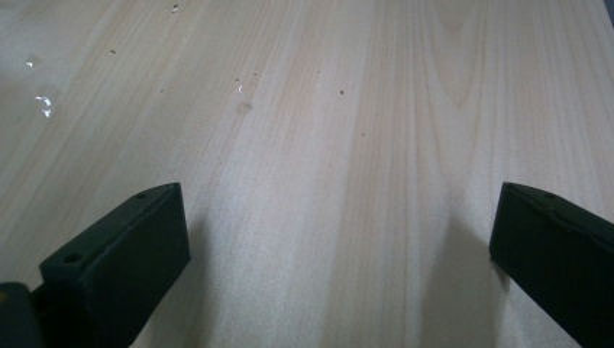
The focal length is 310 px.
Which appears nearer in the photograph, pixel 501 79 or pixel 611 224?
pixel 611 224

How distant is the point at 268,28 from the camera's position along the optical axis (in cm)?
14.1

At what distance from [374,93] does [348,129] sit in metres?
0.021

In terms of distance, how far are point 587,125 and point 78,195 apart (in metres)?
0.183

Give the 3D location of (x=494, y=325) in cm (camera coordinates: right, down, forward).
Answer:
(5.2, 4.2, 8.6)

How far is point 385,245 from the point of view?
9.6 centimetres

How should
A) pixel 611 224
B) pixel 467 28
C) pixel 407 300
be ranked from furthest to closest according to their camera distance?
pixel 467 28 > pixel 407 300 > pixel 611 224

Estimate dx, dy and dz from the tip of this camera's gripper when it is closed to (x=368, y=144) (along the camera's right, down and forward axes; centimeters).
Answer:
(1.2, -1.7, 0.0)

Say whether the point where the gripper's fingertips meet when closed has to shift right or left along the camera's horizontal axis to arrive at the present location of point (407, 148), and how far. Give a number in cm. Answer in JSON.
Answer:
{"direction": "right", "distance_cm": 2.6}

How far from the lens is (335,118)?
0.118 m

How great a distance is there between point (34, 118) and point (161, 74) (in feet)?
0.162

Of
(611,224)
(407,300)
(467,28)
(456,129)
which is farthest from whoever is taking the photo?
(467,28)

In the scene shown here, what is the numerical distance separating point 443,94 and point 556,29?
0.070 meters

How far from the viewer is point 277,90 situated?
124 millimetres

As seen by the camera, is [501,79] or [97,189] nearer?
[97,189]

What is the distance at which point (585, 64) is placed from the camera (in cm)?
13.1

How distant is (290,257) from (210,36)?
0.103m

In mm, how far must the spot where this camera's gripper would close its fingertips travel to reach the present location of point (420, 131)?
39

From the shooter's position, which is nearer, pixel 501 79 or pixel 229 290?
pixel 229 290

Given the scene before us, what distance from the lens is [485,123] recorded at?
117 millimetres

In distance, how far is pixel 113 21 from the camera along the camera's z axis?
0.143m

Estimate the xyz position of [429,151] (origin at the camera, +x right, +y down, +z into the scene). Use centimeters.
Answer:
(4.4, -0.8, 11.1)

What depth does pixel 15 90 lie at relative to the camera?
0.408 ft

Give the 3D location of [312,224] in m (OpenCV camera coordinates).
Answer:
(0.002, 0.016, 0.099)

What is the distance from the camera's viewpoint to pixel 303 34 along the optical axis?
13.9 cm

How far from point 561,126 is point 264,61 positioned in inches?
4.63

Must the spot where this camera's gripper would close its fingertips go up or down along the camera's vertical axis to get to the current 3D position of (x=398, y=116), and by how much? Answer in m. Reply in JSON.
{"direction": "up", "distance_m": 0.028}
